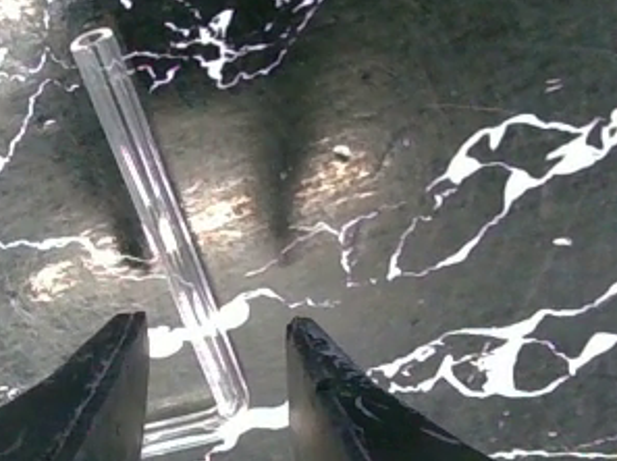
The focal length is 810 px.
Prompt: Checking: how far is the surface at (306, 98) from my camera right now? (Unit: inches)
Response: 5.4 inches

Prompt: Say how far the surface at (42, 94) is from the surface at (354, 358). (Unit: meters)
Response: 0.087 meters

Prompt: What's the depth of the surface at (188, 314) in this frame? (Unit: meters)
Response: 0.163 meters

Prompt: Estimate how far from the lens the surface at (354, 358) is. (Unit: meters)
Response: 0.177 meters

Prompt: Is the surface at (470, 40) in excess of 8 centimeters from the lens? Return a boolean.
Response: true

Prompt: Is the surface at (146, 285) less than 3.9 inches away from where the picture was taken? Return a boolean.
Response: false

